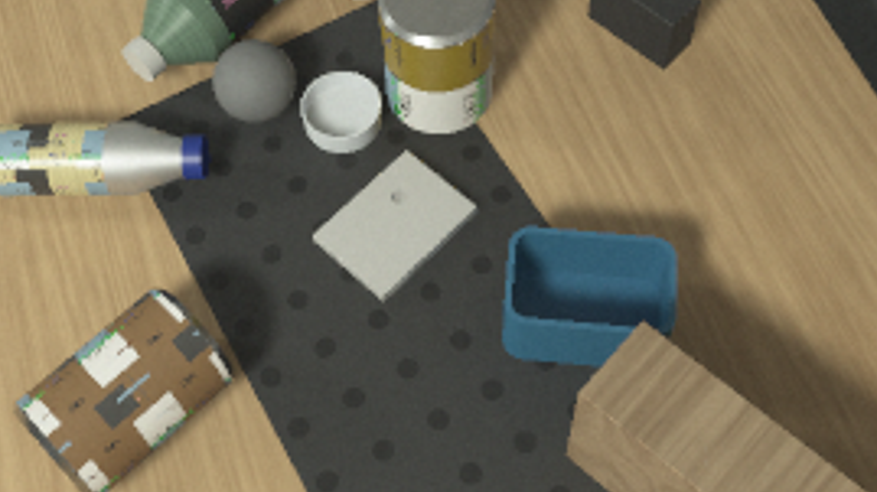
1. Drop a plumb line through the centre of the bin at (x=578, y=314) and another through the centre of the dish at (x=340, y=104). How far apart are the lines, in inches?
8.6 inches.
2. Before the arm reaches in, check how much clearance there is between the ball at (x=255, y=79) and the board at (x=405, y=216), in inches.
3.1 inches.
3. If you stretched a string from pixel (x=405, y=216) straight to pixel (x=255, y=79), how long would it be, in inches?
5.3 inches.
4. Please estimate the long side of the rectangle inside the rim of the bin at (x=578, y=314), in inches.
3.6 inches.
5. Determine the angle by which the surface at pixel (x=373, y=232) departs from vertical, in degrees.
90°.
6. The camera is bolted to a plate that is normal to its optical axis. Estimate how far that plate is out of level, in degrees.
27°.
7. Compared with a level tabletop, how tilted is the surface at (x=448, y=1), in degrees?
0°.
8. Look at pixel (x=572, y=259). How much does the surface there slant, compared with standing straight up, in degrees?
2°.
